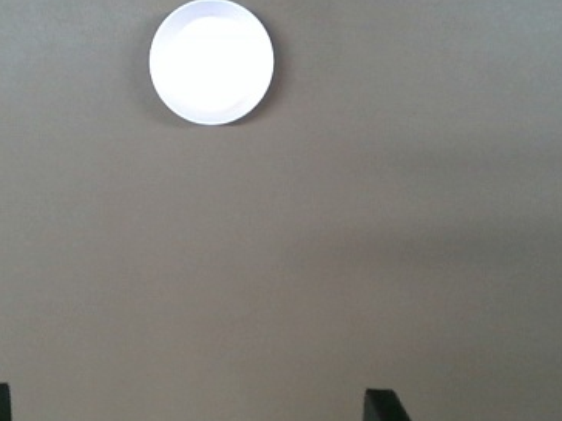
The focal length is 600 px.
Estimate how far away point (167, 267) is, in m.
0.667
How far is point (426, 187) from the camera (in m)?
0.641
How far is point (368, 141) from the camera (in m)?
0.635
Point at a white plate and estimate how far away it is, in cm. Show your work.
Position in the image: (212, 59)
Edges: (150, 61), (272, 61)
Size in the image = 272 - 150 = 122 px
True size ≈ 12.3 cm
Distance from the camera = focal length * true size / size in the image = 600 * 12.3 / 122 = 60.5 cm
